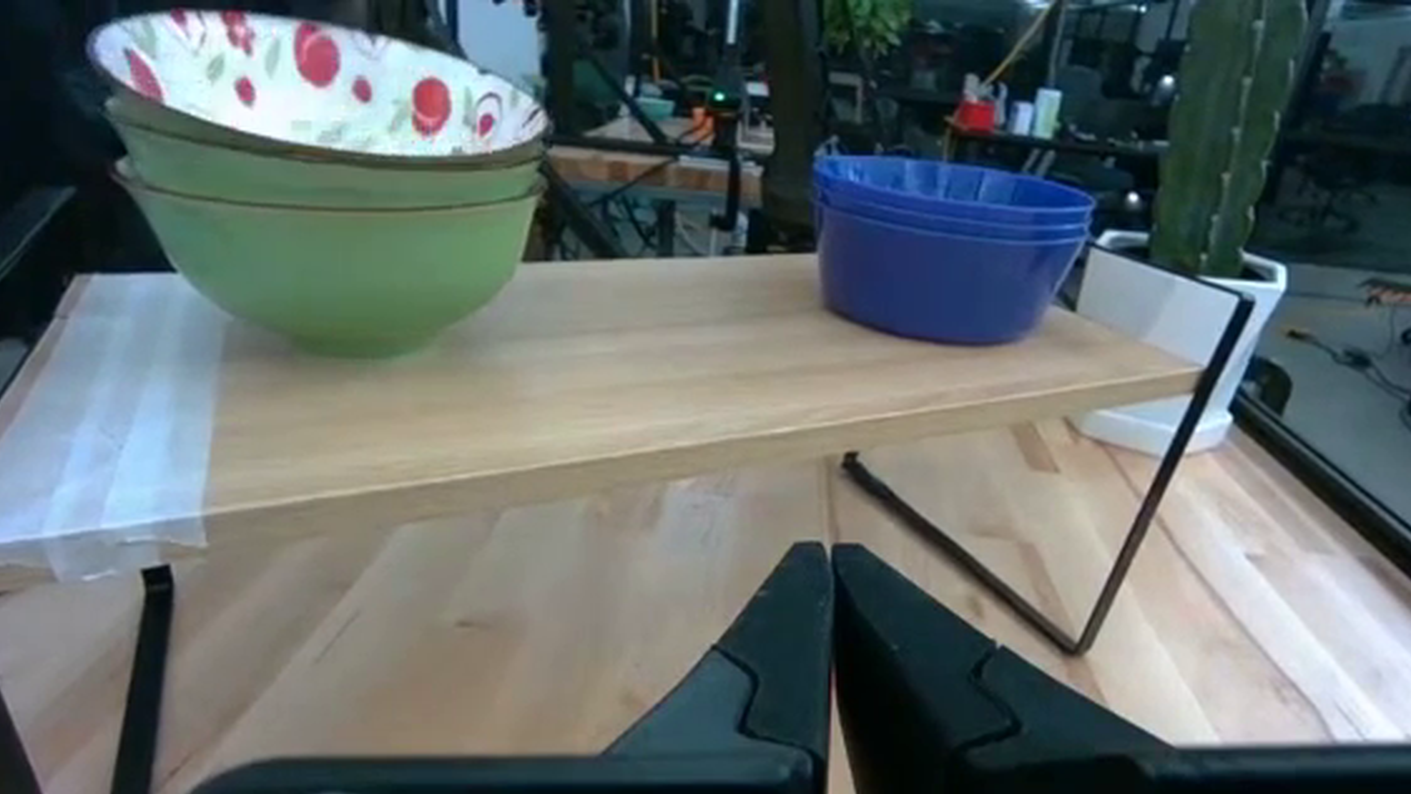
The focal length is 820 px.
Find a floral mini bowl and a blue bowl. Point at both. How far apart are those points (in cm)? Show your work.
Floral mini bowl: pixel (247, 79), depth: about 25.6 cm
Blue bowl: pixel (937, 287), depth: about 30.6 cm
Difference in the image plane: about 23.6 cm
Depth difference = 30.6 - 25.6 = 5.0 cm
Total distance = sqrt(difference in the image plane^2 + depth difference^2) = sqrt(23.6^2 + 5.0^2) = 24.1 cm
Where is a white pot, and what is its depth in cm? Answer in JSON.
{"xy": [1156, 305], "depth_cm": 55.7}
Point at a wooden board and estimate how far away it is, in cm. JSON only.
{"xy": [641, 373], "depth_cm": 27.3}
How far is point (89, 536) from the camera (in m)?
0.17
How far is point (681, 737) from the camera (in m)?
0.06
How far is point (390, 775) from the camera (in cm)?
3.5
